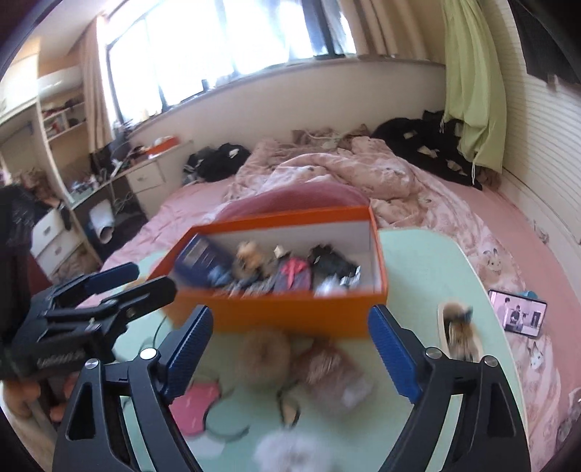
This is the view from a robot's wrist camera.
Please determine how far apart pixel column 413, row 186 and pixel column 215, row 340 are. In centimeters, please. I'd say 73.1cm.
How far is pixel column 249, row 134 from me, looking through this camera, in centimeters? The depth is 131.8cm.
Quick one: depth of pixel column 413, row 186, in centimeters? Around 65.8cm.
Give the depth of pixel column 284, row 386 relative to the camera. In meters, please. 0.160m, roughly.
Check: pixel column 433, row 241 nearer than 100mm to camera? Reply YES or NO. NO
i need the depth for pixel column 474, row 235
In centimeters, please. Its depth is about 44.8cm.
